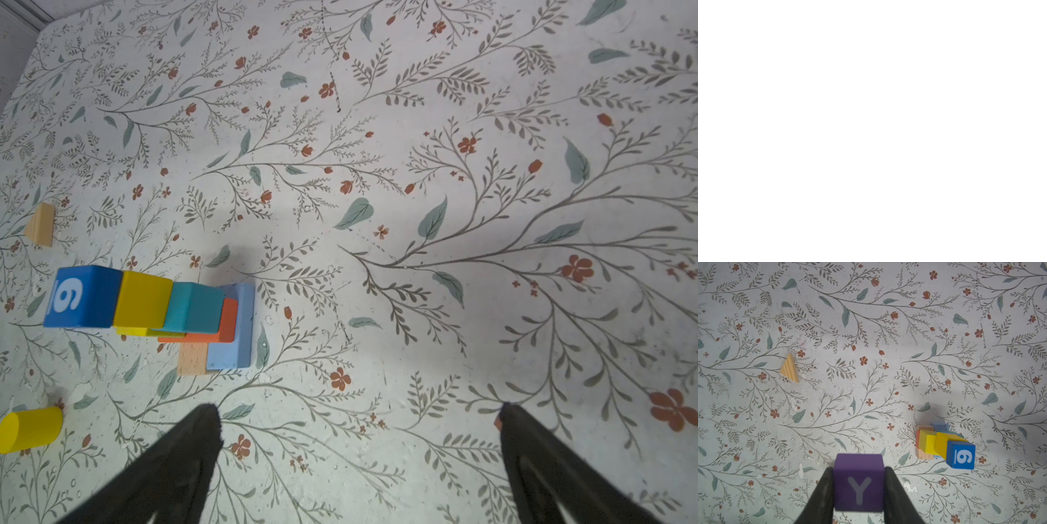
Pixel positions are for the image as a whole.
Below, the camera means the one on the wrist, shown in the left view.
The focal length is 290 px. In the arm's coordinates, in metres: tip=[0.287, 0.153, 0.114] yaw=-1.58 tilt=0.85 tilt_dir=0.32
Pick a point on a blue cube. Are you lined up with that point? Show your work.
Blue cube: at (82, 297)
Where the gripper would land if lowered straight down: (412, 391)
Gap right in the image ≈ -0.144 m
Gap up in the image ≈ 0.047 m
Image right, in the arm's axes = (cos(yaw), sin(yaw)) = (cos(-1.58), sin(-1.58)) = (-0.009, -1.000)
Image up, in the arm's axes = (-sin(yaw), cos(yaw)) = (1.000, -0.009)
Move = gap right · image right + gap up · image up = -0.144 · (-0.009, -1.000) + 0.047 · (1.000, -0.009) = (0.048, 0.144) m
New position = tip + move = (0.287, 0.153) + (0.048, 0.144) = (0.335, 0.297) m
Length of the move = √(0.048² + 0.144²) = 0.152 m
Lined up (within 0.02 m)? 0.152 ≥ 0.02, so no
